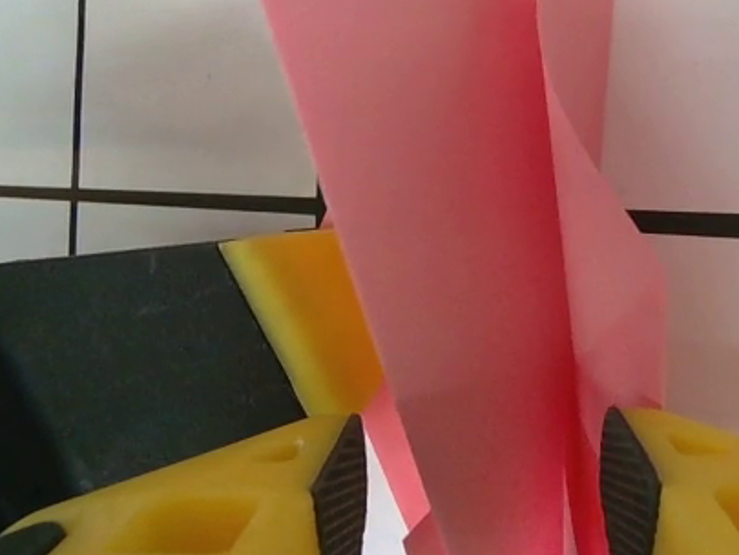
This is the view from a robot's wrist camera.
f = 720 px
- From the fingertips, how far forward (along the gripper axis) is the paper seen at (524, 265)? In cm, please. Digits only.
= 3.1
- how to center the jaws on the paper seen at (524, 265)? left or right, up or down, how much
In cm, please. Digits only. Positive means right and down.
= (+0.7, -0.8)
